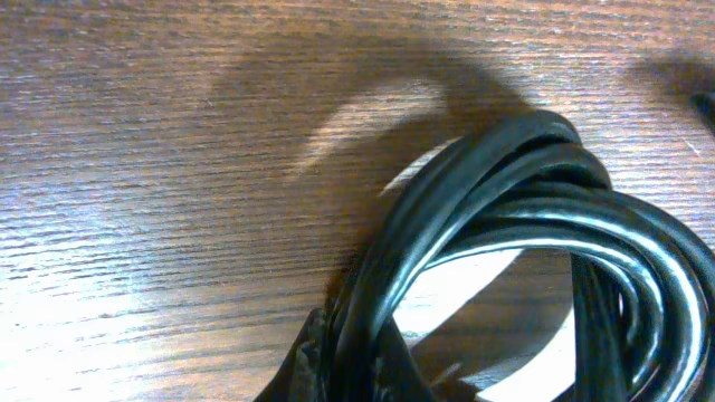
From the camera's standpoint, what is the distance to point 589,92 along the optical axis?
0.299 ft

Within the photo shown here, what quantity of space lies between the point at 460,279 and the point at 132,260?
0.287 ft

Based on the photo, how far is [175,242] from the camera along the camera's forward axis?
0.088 m

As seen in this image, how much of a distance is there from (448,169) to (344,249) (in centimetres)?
3.5

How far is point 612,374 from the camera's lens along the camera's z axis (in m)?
0.098

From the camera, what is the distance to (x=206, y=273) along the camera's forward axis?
0.303ft

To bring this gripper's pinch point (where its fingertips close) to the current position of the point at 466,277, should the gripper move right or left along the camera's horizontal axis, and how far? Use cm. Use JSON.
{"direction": "right", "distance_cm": 3.2}

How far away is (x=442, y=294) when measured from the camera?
0.107 meters

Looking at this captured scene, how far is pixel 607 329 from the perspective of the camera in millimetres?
101

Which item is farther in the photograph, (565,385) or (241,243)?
(565,385)

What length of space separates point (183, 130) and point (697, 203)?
0.483ft

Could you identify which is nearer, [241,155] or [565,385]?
[241,155]

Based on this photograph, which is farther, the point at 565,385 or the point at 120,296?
the point at 565,385

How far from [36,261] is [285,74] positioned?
7.3 centimetres

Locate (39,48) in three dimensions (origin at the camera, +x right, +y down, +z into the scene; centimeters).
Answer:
(-6.1, -3.0, 6.9)

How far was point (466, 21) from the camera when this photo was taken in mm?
80

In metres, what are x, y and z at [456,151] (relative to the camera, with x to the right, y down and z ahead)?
(0.022, -0.011, 0.080)

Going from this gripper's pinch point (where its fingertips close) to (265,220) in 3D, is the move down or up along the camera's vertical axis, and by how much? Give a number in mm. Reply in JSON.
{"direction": "up", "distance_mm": 29}

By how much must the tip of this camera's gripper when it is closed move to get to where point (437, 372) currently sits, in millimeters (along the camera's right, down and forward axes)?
(27, 22, 23)

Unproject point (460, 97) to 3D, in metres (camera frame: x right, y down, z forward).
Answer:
(0.024, -0.025, 0.086)

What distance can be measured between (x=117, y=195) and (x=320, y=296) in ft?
0.181

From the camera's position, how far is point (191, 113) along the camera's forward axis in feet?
0.256

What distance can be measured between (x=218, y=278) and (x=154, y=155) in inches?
1.35

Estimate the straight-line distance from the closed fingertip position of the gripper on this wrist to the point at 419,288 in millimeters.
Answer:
22

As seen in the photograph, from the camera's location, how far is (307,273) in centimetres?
9.7
